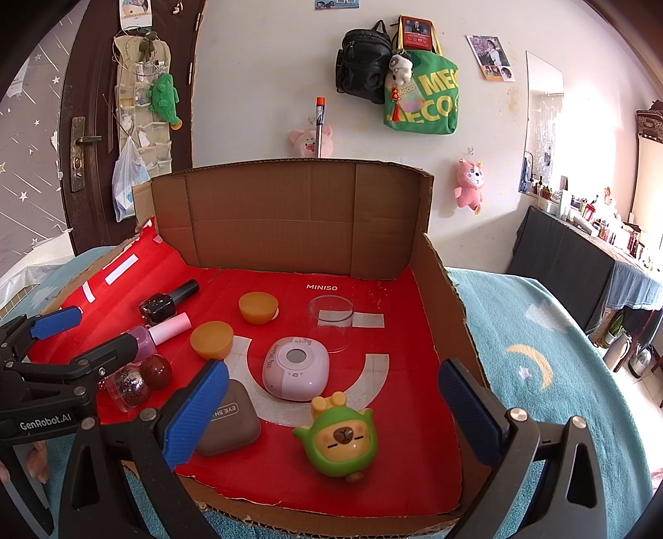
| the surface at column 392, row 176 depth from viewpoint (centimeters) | 23.4 |
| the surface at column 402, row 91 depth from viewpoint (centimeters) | 72.5 |
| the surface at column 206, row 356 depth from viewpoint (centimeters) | 17.2 |
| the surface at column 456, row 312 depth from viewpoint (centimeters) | 13.9 |
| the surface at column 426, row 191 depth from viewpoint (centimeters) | 21.8 |
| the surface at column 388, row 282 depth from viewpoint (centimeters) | 29.4 |
